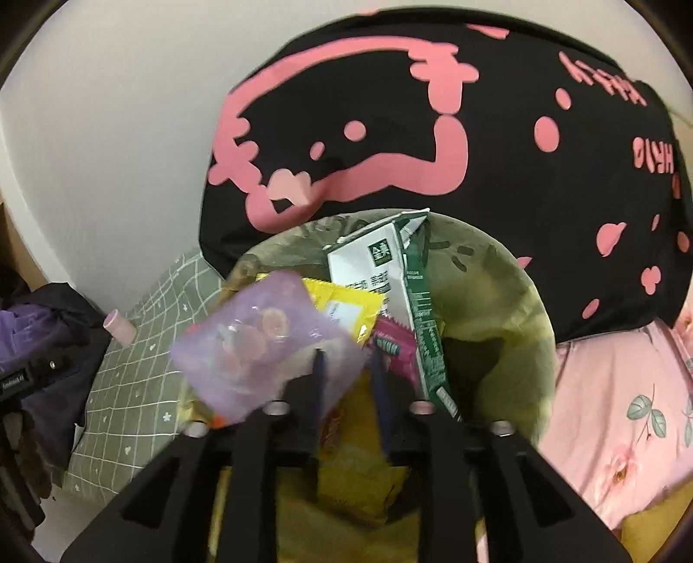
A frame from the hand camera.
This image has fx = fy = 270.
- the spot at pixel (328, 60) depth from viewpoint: 8.1 in
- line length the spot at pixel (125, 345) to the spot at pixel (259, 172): 18.0 in
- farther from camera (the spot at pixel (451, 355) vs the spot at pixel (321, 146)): the spot at pixel (321, 146)
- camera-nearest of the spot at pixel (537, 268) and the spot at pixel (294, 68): the spot at pixel (294, 68)
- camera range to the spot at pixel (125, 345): 15.9 in
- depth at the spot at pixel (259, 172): 10.5 in
